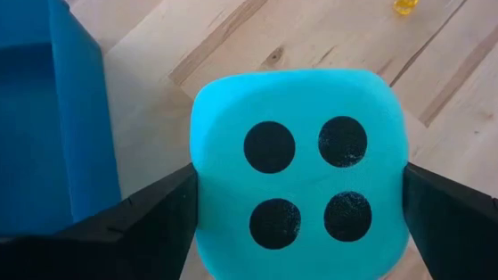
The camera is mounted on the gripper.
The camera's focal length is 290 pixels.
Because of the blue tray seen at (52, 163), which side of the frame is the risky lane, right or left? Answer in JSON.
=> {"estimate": "left"}
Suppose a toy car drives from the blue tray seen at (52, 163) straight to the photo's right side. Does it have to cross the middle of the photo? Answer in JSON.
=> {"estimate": "yes"}
